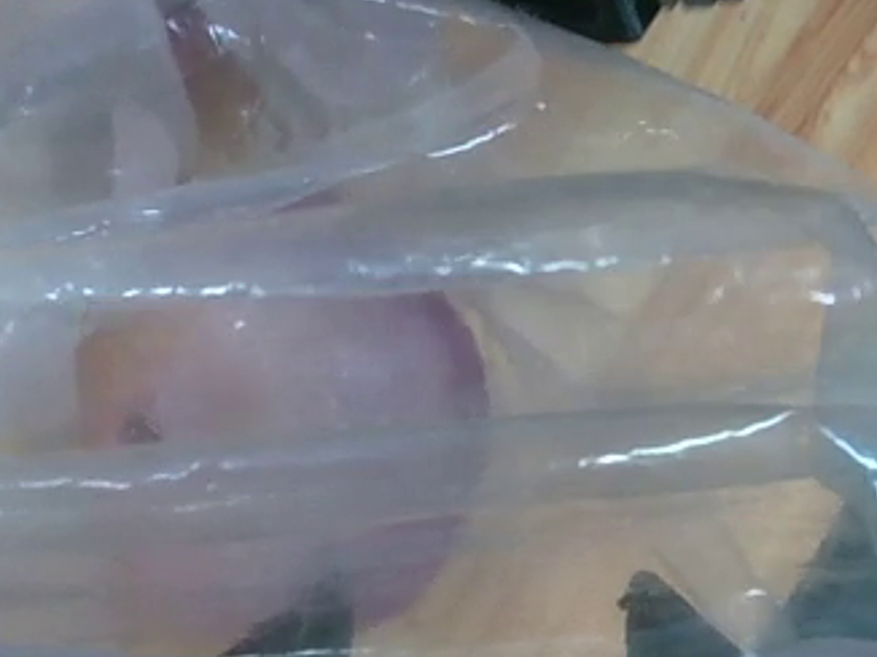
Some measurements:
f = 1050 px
Test item: indicate whether the bag at pixel <49, 106> is located left or right of the gripper.
=> left
What's the distance to the bag at pixel <49, 106> from the camera position? Use millimetres. Number only.
=> 137
